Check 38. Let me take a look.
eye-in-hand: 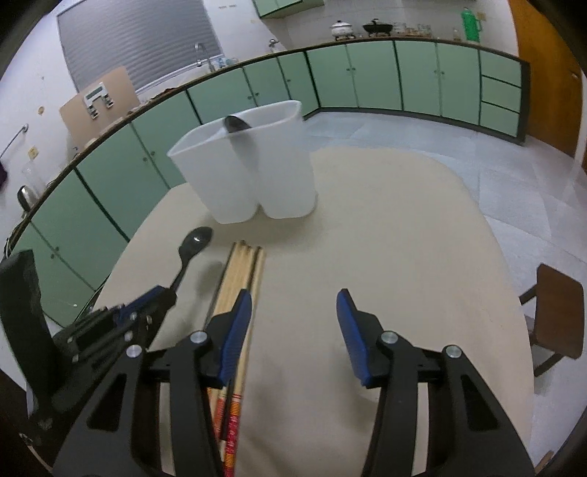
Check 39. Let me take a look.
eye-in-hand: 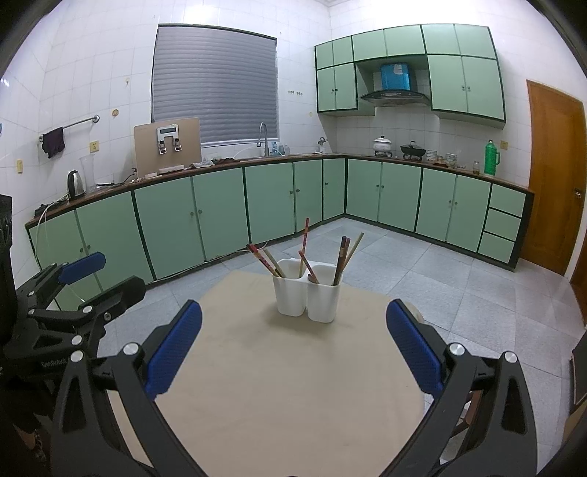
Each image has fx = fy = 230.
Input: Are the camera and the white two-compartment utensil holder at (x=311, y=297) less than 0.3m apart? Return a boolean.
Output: false
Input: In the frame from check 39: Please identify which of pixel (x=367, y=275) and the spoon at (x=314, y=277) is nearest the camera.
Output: the spoon at (x=314, y=277)
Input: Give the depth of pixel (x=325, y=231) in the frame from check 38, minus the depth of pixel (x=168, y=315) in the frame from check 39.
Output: -0.951m
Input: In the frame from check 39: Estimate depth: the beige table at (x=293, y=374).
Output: 0.368m
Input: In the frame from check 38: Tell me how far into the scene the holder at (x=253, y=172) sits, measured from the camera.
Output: 0.216m
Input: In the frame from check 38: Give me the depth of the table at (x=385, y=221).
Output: 0.221m
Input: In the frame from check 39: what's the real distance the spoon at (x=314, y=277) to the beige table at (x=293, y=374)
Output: 0.195m
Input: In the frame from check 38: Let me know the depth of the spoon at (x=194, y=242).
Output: 0.207m
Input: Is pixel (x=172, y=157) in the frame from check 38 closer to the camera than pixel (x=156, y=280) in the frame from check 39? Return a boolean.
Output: true
